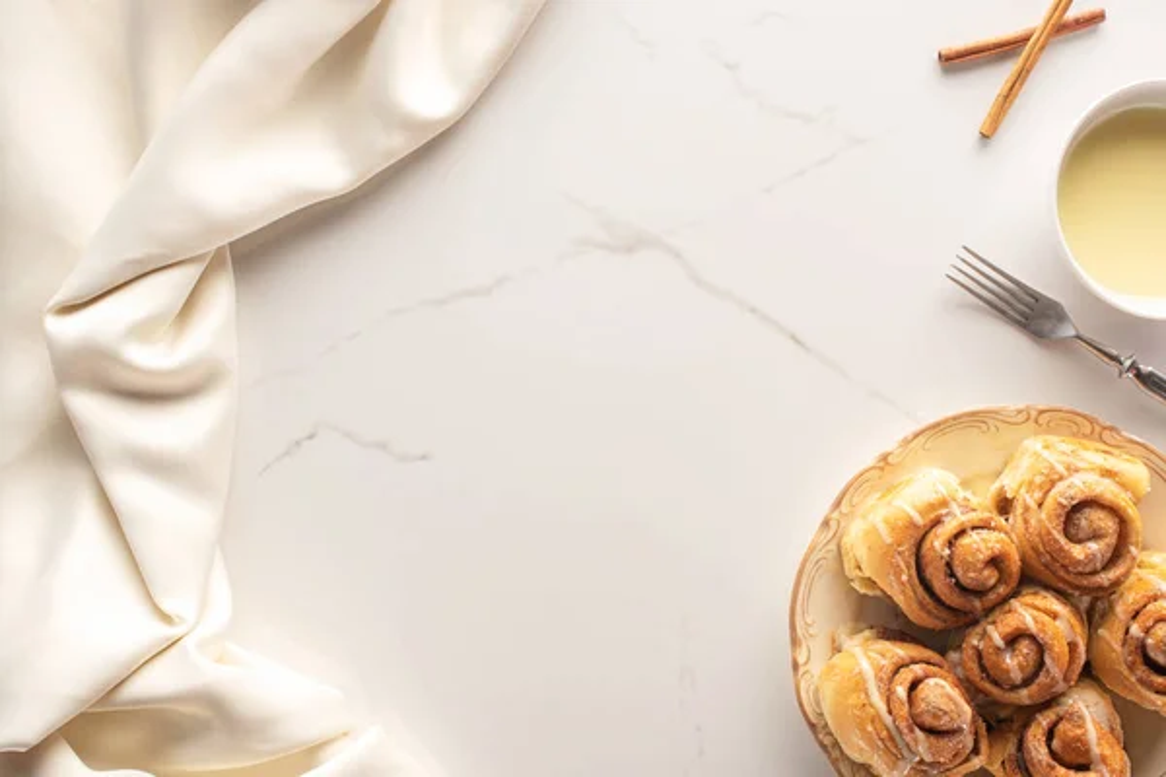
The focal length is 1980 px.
Question: What's the spatial distance between the cinnamon roll at (x=931, y=552) and point (x=90, y=393), in centimeters? A rough figure will do.
Answer: ~43 centimetres

Question: I want to know how far point (x=276, y=459) is from point (x=589, y=74). Report lengths in centimeters. A rough figure will do.
Answer: Roughly 26 centimetres in a straight line.

Question: Tell me how far into the scene the cinnamon roll at (x=931, y=552) sits, measured from the camera. Report lengths in centimeters. A rough figure will do.
Answer: Maybe 97 centimetres.

Question: At what distance from the camera does point (x=306, y=210) appear, in centimeters? A rough figure will do.
Answer: It's about 105 centimetres away.

